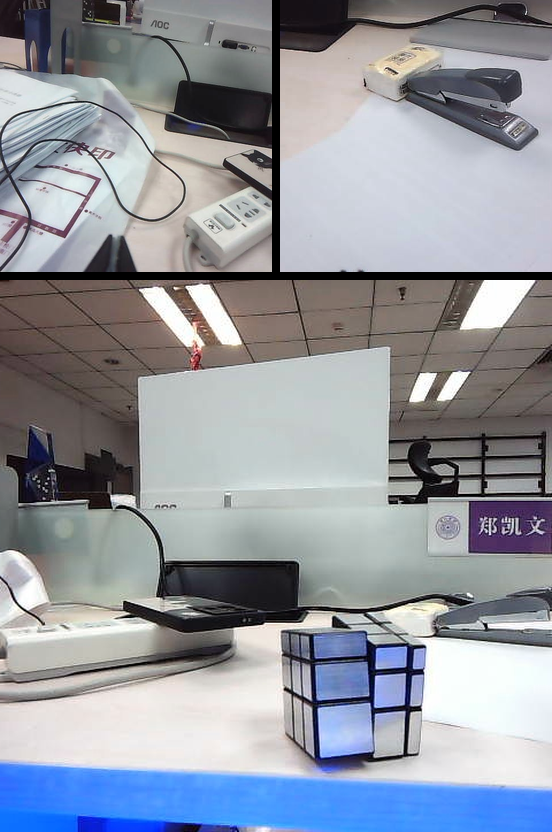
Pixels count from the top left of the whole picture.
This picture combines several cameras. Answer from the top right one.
Okay, how far behind point (443, 196) does point (536, 12) sit? Roughly is fine.
=> 26 centimetres.
Which of the grey stapler located at (474, 102) or point (426, 234) is the shorter distance from the camera?
=> Point (426, 234).
How much further away from here is point (499, 39) than point (456, 87)? Roughly is fine.
=> 15 centimetres.
Has point (384, 148) got more than 89 centimetres of space between it and the camera? Yes or no?
=> No.
